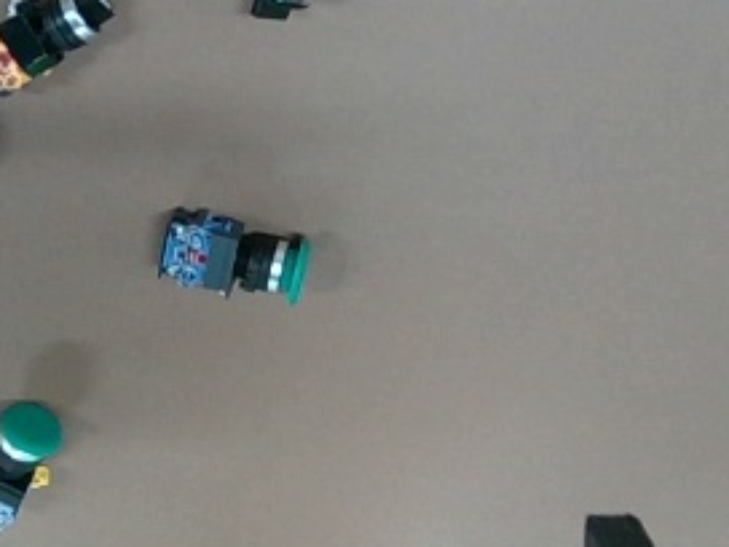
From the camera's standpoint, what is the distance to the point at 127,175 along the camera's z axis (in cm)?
56.6

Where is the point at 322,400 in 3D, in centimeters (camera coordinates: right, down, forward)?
(-2.5, 7.4, 62.9)

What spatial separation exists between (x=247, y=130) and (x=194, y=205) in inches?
2.11

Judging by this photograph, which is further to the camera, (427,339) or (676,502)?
(676,502)

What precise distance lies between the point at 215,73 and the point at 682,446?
358mm

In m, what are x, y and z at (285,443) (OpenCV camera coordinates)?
(-0.048, 0.101, 0.642)

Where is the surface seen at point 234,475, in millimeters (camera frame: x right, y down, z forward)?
(-80, 122, 651)

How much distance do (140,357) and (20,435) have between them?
3.15 inches

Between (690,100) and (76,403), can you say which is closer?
(690,100)

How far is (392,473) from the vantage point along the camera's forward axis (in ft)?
2.137

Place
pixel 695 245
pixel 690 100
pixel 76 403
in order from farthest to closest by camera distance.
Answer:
1. pixel 76 403
2. pixel 695 245
3. pixel 690 100

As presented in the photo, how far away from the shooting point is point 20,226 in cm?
57.9

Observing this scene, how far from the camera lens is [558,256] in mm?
590

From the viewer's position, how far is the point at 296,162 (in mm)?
565

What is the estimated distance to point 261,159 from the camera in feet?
1.849

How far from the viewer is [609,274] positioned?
59.5 centimetres

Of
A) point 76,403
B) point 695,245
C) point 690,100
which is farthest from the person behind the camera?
point 76,403

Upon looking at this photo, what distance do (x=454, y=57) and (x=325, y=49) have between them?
0.223 feet

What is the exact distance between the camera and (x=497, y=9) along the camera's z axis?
530mm

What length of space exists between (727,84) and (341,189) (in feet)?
0.705

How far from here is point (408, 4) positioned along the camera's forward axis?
52.8 centimetres

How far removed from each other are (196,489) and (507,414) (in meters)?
0.196
